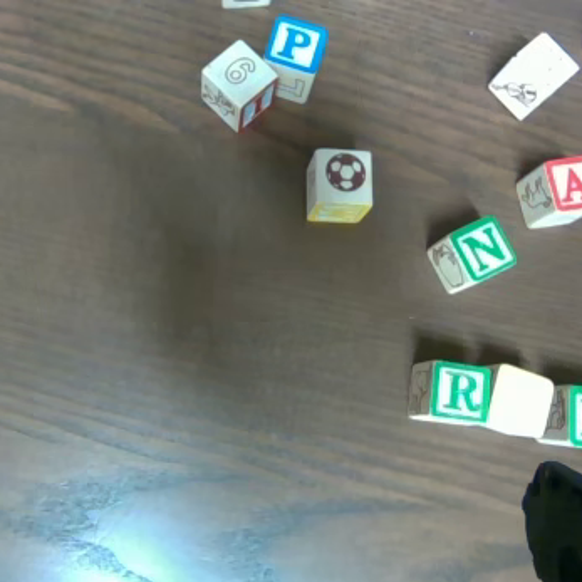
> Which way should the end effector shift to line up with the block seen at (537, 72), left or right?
Right
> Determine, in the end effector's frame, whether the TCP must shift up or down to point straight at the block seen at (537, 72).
Up
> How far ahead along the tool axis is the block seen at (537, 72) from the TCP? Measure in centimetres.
About 26 centimetres
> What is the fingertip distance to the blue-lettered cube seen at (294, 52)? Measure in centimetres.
About 26 centimetres
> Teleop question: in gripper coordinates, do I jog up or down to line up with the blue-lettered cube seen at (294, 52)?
Up
